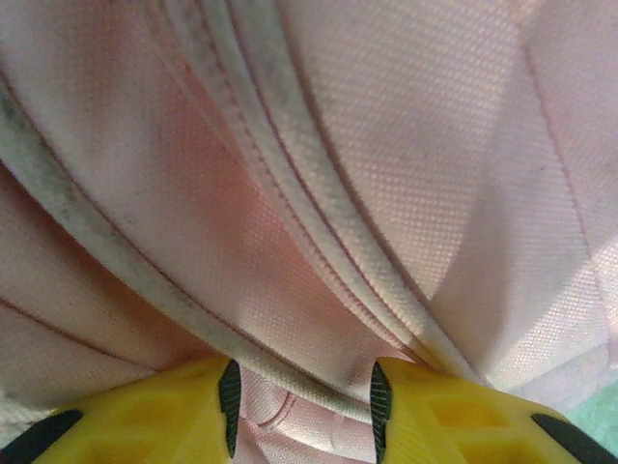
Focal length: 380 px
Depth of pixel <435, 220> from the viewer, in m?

0.082 m

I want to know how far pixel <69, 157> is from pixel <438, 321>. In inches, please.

3.5 in

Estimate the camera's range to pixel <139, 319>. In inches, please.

3.3 in

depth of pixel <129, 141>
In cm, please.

6.8 cm

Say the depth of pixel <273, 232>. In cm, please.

8.2 cm

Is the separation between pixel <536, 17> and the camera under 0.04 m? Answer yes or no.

No

